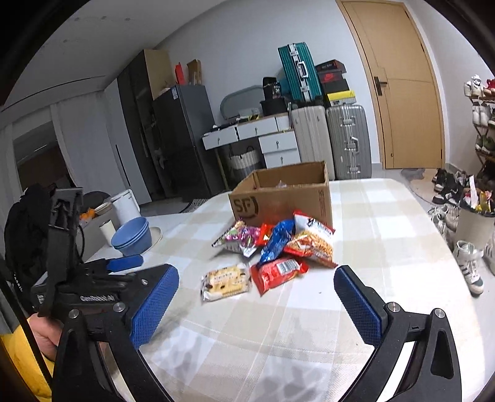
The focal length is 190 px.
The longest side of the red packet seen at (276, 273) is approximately seven centimetres.
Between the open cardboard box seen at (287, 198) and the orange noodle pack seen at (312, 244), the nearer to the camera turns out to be the orange noodle pack.
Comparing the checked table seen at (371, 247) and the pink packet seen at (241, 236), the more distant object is the pink packet.
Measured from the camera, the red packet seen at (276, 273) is twenty-seven centimetres away.
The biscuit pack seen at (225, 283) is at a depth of twenty-eight centimetres.
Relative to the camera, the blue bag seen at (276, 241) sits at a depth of twenty-eight centimetres.
